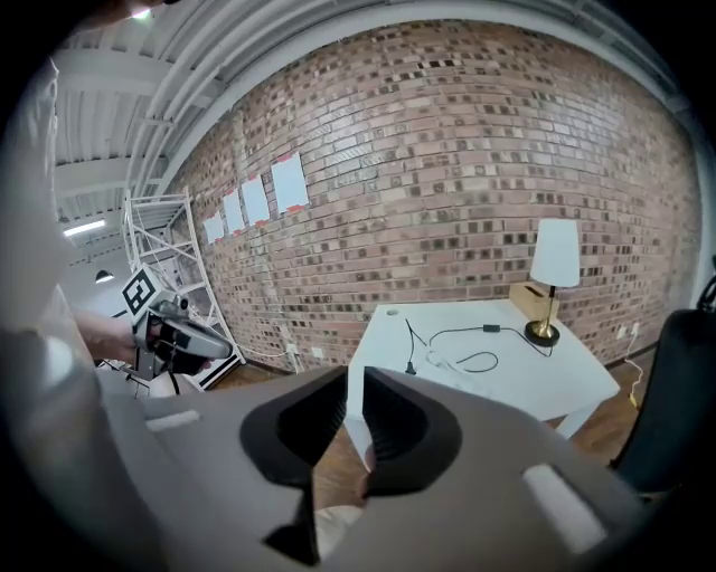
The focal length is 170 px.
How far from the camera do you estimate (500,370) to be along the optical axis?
0.35m

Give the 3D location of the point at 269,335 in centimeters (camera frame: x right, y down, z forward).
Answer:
(-74.8, 44.6, 132.8)

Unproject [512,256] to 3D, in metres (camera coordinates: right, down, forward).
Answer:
(0.715, -0.126, 0.603)

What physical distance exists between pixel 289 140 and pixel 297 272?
2.556ft

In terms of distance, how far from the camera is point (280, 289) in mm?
1102

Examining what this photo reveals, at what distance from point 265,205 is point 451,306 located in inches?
46.62

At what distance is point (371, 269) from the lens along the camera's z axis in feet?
2.78

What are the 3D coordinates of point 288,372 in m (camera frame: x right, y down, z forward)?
(-0.641, 0.838, 1.426)

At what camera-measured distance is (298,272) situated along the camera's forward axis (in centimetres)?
100.3

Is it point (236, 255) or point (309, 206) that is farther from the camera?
point (236, 255)

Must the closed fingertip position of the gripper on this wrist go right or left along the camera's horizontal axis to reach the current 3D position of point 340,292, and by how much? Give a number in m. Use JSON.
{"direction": "left", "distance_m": 0.080}

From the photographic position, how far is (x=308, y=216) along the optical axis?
2.822 ft

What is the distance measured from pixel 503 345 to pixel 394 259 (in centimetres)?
56.7

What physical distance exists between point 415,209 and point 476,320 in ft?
1.74

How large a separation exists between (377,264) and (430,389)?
77.3cm

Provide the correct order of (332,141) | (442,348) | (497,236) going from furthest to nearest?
(332,141) → (497,236) → (442,348)

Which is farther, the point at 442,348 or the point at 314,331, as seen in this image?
the point at 314,331

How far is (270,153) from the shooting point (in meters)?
0.80

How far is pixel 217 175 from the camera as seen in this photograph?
0.97 m

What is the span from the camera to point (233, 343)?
158.5 cm

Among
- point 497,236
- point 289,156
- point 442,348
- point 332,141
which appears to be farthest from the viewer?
point 289,156

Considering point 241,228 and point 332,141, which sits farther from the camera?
point 241,228

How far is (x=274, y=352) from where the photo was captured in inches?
54.57

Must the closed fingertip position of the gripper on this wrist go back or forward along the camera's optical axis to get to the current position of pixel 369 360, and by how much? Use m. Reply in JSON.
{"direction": "forward", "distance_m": 0.407}

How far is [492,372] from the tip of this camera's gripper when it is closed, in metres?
0.48

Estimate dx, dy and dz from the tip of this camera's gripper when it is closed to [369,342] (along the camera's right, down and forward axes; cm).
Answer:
(5.7, 16.4, 49.7)

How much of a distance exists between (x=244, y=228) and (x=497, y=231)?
148.6 centimetres
